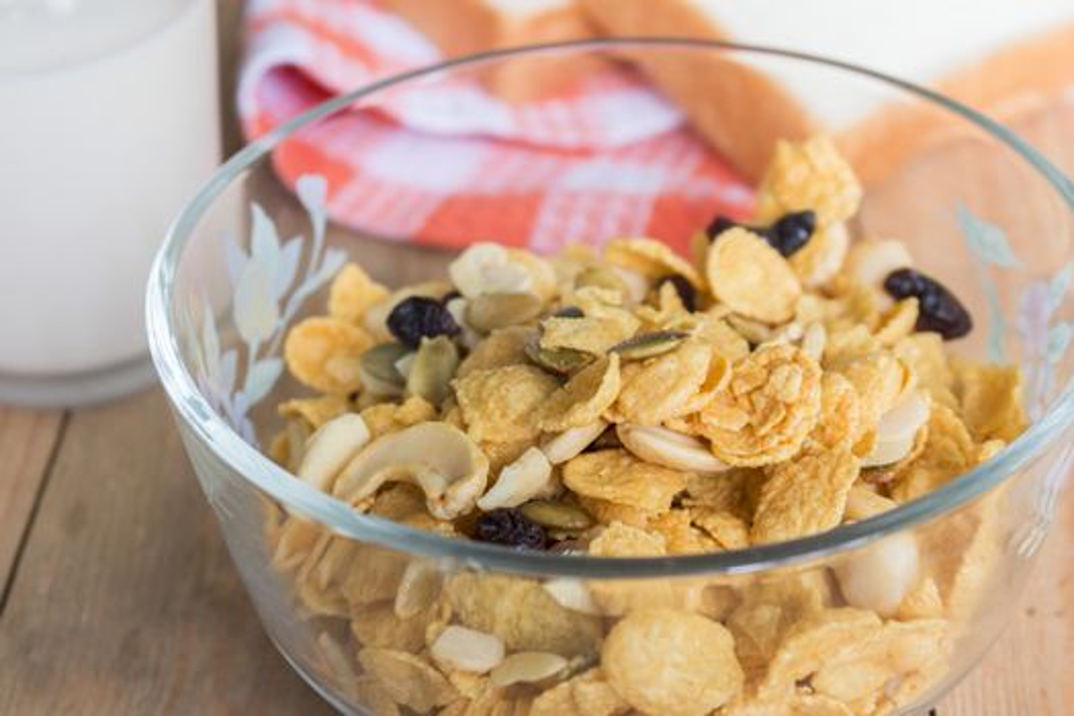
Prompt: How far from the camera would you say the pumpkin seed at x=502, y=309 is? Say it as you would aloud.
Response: forty-eight centimetres

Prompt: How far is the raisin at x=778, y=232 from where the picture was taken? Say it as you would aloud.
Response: fifty-one centimetres

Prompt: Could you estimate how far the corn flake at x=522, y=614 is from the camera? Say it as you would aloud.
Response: forty-one centimetres

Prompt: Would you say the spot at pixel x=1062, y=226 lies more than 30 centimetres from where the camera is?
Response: yep

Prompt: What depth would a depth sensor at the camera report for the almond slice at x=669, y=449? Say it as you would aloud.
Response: forty-three centimetres

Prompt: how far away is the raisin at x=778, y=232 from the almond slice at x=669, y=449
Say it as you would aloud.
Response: nine centimetres

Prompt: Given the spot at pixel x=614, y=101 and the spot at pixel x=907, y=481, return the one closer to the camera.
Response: the spot at pixel x=907, y=481

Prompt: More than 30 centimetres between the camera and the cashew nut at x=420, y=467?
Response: yep

